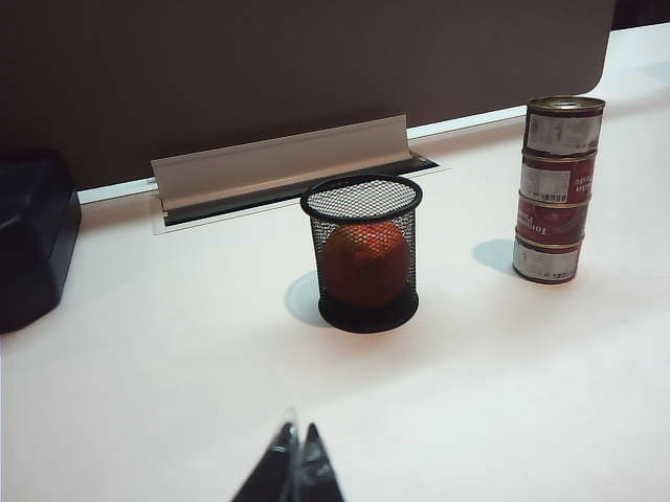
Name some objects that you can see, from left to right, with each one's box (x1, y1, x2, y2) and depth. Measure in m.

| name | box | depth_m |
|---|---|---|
| black mesh pencil cup | [300, 175, 422, 333] | 0.331 |
| red apple | [321, 221, 410, 306] | 0.342 |
| stacked tin can | [513, 96, 605, 283] | 0.343 |

